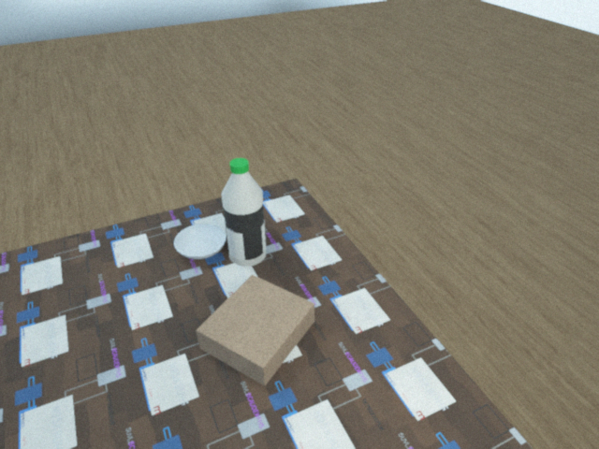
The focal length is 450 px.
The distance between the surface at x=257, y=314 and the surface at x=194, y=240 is 25.6 cm.
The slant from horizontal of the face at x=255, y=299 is 0 degrees.
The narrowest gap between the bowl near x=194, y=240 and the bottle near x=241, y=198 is 0.7 cm.
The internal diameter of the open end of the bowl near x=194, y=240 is 9.0 cm.
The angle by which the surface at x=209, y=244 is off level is 0 degrees.
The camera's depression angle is 38 degrees.
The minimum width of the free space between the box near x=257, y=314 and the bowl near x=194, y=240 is 10.5 cm.
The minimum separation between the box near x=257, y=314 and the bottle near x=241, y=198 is 6.6 cm.
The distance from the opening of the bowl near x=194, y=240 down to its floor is 1.9 cm.
